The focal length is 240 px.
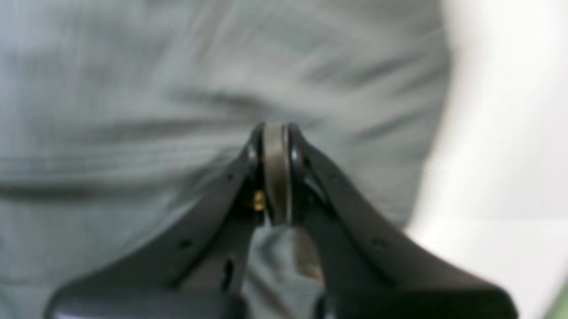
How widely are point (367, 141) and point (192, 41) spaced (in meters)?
0.137

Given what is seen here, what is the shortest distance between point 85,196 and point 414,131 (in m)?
0.231

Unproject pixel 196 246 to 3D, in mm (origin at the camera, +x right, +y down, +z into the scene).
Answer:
(-21, 20, 57)

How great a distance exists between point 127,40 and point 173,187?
0.104m

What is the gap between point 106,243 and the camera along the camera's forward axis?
0.169 m

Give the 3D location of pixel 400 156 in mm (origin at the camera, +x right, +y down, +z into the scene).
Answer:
(79, -3, 166)

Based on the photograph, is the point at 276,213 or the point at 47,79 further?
the point at 47,79

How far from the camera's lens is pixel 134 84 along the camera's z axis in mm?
164

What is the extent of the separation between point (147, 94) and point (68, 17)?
0.250 ft

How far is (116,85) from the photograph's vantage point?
164mm

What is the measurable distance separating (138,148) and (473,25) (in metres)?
0.238

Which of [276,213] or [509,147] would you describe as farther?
[509,147]

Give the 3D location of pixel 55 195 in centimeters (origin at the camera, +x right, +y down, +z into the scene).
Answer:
(-15.9, 2.5, 16.7)

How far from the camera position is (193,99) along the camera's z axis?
16.5 centimetres

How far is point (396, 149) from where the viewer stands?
166 mm

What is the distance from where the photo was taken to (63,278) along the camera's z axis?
0.170 meters

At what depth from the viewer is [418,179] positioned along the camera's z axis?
167mm

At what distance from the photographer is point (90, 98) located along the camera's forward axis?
164 mm

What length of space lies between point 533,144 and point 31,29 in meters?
0.355

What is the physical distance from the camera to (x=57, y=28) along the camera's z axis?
0.537 feet
